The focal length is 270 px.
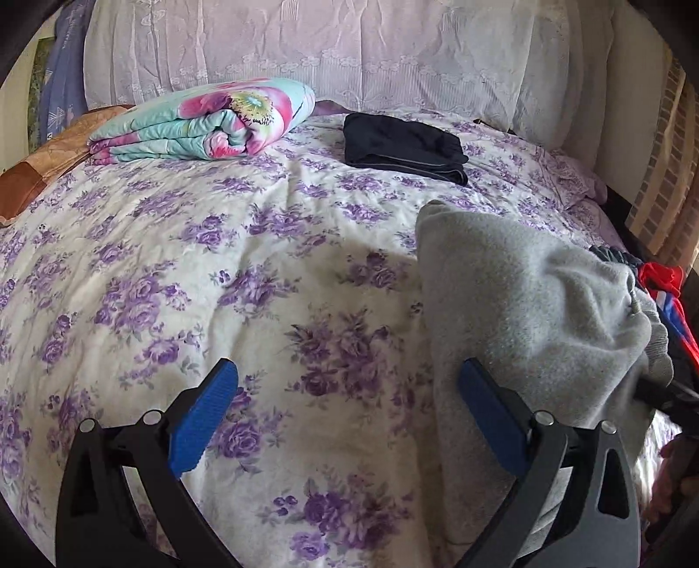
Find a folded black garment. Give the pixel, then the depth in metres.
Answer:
(402, 146), 0.470 metres

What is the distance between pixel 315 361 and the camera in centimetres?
15.4

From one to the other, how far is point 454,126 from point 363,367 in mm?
701

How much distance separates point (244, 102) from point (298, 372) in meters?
0.39

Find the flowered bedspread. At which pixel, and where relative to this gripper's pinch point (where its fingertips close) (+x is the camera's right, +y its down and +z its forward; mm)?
[218, 271], offset (-98, -47, 60)

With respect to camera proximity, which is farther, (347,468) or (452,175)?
(452,175)

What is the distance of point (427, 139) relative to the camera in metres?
0.50

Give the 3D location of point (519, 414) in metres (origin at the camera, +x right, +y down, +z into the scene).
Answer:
(0.056, 0.041, 0.066)

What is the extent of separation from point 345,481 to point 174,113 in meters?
0.52

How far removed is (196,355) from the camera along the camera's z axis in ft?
0.44

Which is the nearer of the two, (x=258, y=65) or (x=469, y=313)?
(x=469, y=313)

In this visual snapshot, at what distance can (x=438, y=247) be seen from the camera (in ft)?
0.54

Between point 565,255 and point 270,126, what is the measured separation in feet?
1.42

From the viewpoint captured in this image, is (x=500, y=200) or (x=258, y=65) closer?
(x=500, y=200)

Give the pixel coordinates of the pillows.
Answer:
(327, 48)

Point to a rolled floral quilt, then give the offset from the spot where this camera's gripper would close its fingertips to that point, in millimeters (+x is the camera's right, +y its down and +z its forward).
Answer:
[209, 122], offset (-216, -295, 195)

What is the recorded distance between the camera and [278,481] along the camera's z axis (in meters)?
0.10

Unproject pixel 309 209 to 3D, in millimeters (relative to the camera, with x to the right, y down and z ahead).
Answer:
(-41, -84, 284)

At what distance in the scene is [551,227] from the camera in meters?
0.43

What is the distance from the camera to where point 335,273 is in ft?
0.71

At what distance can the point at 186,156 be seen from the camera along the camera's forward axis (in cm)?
35.2
